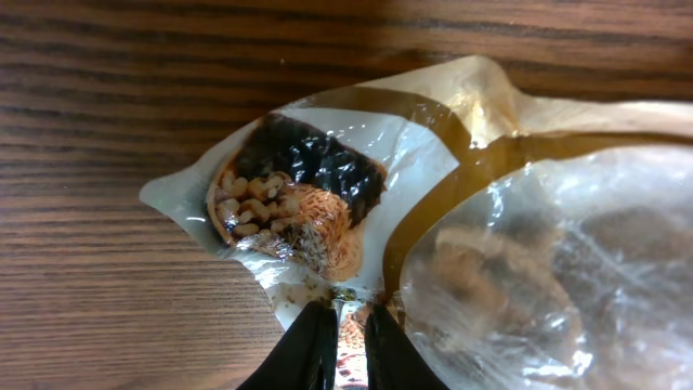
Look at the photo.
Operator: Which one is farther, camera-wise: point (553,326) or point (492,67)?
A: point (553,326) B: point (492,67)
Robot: A
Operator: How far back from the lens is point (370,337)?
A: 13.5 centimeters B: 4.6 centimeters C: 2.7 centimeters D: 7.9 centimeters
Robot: D
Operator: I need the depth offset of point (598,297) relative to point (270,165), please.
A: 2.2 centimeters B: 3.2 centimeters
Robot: A
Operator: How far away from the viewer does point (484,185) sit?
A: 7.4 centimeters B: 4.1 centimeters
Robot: A
